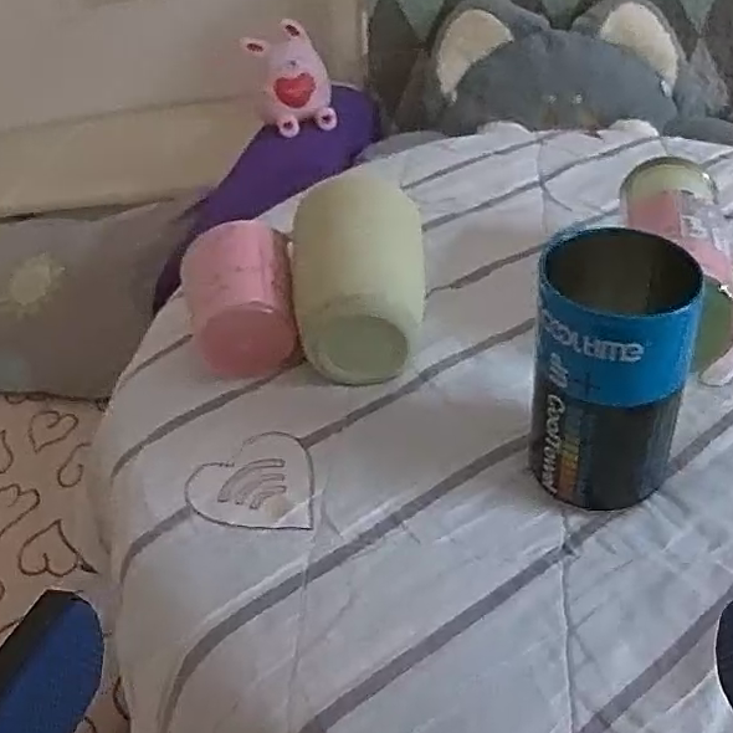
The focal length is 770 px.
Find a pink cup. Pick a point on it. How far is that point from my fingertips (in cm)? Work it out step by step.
Where the fingertips would meet: at (403, 580), depth ≈ 13.1 cm
Pink cup: at (236, 295), depth ≈ 39.9 cm
Forward = object depth − fingertip depth = 39.9 − 13.1 = 26.8 cm
Right of the fingertips ≈ -8.9 cm
Down from the fingertips ≈ -8.0 cm
Distance = √(forward² + right² + down²) = √(26.8² + (-8.9)² + (-8.0)²) = 29.4 cm
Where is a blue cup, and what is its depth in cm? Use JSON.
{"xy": [615, 382], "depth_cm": 28.3}
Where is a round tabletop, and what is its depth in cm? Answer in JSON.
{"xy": [423, 619], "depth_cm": 29.8}
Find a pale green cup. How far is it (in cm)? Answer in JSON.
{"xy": [360, 282], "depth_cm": 38.6}
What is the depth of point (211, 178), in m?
1.220
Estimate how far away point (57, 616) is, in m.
0.099
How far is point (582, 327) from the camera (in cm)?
27.5
